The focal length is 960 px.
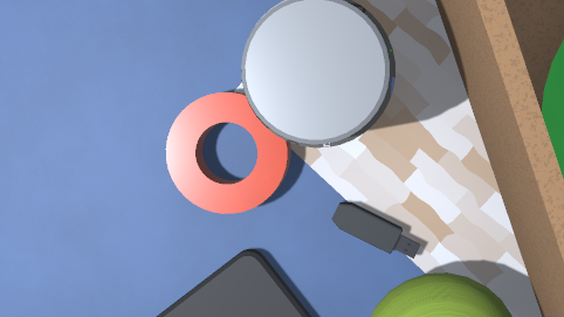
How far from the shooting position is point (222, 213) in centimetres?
49.7

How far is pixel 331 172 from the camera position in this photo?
508mm

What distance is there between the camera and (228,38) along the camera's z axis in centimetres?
50.9

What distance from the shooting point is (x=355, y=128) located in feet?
1.31
